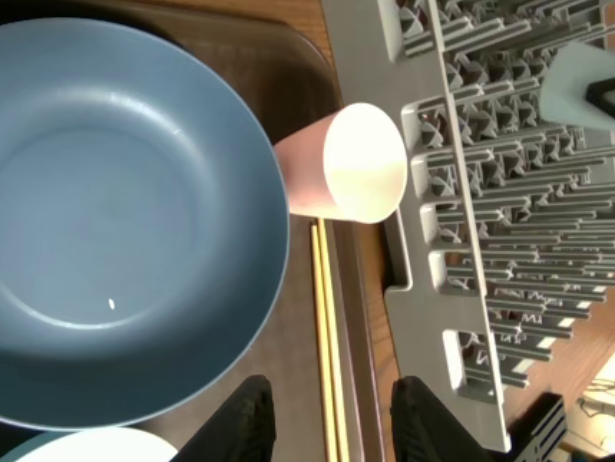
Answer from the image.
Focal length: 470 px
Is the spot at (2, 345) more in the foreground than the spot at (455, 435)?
no
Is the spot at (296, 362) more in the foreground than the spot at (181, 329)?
no
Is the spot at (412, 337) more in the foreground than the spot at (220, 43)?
no
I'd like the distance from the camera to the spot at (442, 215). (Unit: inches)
14.7
